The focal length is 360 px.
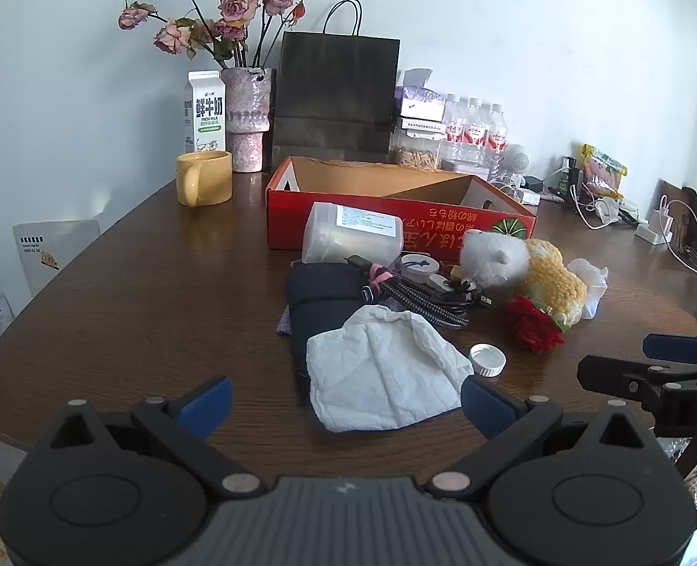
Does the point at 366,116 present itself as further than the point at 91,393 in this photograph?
Yes

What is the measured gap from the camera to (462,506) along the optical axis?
5.1 centimetres

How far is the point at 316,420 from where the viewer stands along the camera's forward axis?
0.207 metres

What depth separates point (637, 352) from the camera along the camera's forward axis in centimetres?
28.3

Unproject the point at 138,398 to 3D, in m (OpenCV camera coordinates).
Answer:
(-0.140, 0.076, 0.201)

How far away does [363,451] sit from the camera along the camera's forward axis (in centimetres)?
18.9

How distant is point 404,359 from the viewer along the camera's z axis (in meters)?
0.219

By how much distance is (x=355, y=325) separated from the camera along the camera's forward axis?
0.728 ft

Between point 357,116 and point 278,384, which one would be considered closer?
point 278,384

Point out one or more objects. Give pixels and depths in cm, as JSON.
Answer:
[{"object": "worktop", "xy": [133, 306], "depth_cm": 28.8}, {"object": "crumpled tissue", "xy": [382, 373], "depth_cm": 21.0}, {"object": "red box", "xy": [445, 221], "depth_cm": 39.2}]

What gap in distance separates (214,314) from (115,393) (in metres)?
0.112

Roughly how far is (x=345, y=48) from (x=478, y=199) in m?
0.424

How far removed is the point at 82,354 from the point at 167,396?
96mm

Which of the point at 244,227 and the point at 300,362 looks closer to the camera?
the point at 300,362

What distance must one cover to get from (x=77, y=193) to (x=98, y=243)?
0.654 meters

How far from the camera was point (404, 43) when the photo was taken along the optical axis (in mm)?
710

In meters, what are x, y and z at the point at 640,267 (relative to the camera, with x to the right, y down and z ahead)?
(0.554, -0.032, 0.514)

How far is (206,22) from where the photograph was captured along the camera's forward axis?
0.559 m
